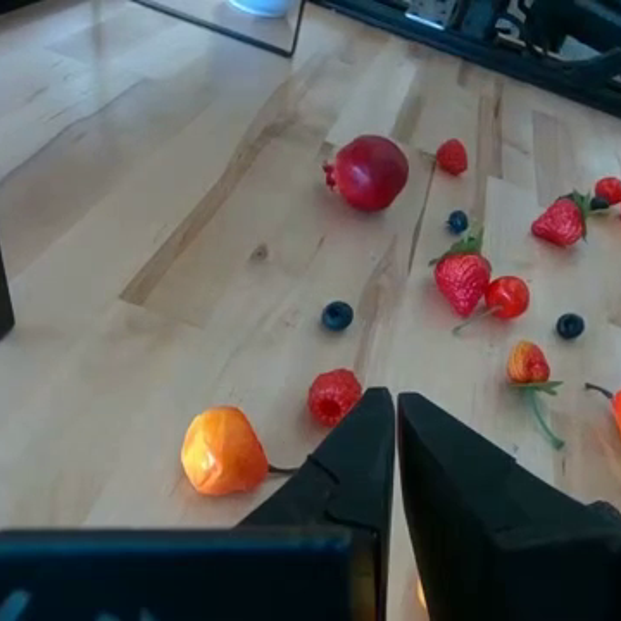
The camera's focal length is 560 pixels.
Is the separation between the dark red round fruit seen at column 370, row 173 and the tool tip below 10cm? Nope.
